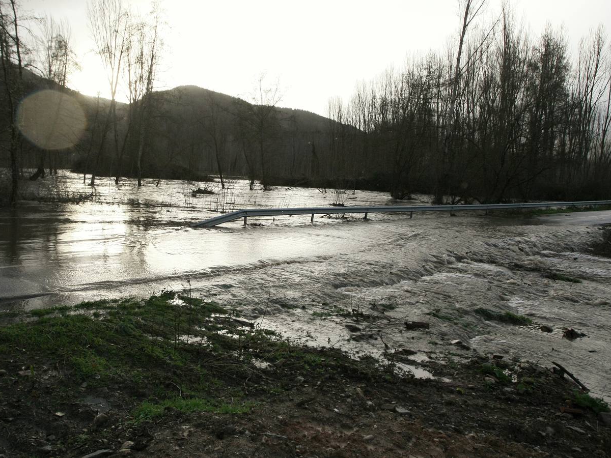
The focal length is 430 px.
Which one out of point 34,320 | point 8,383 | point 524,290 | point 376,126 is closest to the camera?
point 8,383

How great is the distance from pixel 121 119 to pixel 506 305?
37.6 metres

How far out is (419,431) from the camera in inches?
140

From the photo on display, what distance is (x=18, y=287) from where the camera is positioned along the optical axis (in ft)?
20.7

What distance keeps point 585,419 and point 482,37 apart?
41410 millimetres

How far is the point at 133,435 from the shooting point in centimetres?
312

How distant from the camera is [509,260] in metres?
13.4

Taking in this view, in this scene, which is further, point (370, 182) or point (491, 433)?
point (370, 182)

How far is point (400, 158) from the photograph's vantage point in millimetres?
38995

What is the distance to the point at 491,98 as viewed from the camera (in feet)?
127

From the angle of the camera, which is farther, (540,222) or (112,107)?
(112,107)

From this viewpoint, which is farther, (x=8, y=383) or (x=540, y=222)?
(x=540, y=222)

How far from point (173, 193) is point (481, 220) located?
20.6 metres

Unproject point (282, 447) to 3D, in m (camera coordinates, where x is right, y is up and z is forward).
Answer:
(-0.17, -1.58, 3.11)

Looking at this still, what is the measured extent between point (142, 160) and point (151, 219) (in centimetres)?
3556

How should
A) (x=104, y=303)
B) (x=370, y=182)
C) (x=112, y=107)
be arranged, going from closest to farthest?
(x=104, y=303) → (x=112, y=107) → (x=370, y=182)

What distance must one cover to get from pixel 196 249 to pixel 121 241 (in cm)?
203

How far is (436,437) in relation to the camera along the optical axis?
3476 mm

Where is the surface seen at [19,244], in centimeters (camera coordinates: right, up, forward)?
(-651, -35, 951)

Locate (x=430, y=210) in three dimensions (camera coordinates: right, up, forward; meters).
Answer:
(7.01, 1.04, 24.44)

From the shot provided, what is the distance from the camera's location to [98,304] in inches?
225

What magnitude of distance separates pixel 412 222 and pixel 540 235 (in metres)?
5.30

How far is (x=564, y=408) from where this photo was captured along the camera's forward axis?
434 cm
